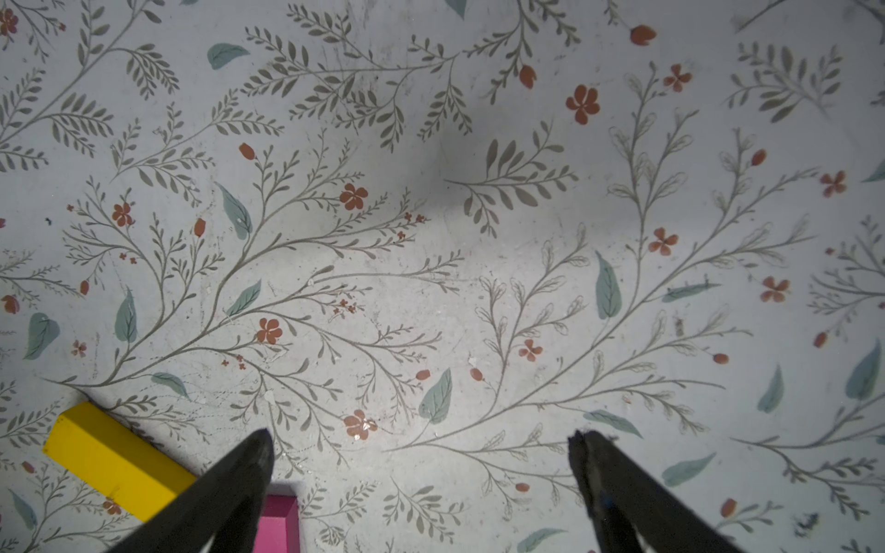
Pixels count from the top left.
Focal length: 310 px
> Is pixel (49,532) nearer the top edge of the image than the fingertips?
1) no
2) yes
1
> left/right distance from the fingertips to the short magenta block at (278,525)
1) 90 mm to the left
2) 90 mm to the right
1
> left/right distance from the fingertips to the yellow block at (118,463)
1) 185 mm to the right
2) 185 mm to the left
2
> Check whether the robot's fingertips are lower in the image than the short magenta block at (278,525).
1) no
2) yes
1
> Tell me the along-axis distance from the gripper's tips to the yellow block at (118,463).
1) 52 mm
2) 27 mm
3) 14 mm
1
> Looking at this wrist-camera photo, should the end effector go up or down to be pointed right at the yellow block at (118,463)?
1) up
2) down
2
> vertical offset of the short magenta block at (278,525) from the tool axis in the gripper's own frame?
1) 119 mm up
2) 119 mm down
2
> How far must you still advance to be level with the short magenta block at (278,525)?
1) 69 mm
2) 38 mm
2
